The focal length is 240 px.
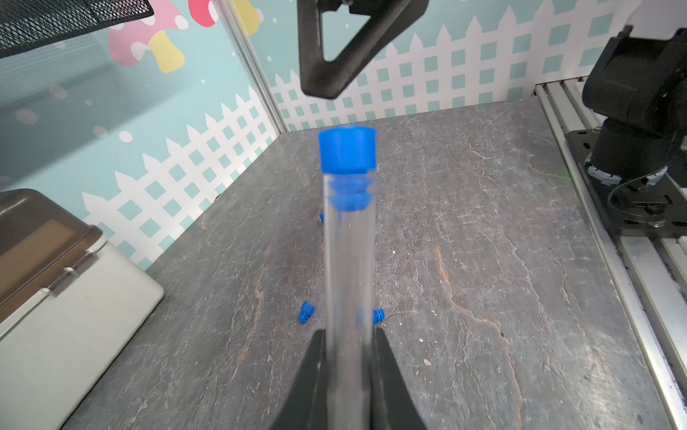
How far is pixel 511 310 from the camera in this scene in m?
0.239

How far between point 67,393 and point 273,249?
11.23 inches

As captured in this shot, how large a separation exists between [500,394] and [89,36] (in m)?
0.774

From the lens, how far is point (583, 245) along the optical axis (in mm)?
264

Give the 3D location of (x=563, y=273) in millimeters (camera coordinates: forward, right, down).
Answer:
(250, 224, 63)

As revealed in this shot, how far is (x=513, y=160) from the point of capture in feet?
1.287

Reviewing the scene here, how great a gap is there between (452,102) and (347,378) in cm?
69.3

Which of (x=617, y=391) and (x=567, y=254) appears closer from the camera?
(x=617, y=391)

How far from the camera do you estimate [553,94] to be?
0.496 metres

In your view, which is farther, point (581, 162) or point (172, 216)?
point (172, 216)

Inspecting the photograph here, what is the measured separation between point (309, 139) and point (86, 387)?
0.611m

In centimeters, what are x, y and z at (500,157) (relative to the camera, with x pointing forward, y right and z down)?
(40.9, 26.0, -8.2)

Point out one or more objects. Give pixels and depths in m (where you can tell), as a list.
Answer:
- blue stopper [346, 151]
- clear test tube [347, 268]
- bench [483, 260]: 0.286 m

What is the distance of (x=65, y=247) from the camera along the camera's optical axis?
29.8 cm

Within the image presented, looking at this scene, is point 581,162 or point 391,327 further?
point 581,162

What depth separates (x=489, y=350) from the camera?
0.221m

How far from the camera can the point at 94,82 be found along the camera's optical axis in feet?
1.457

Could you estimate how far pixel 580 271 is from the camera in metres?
0.246
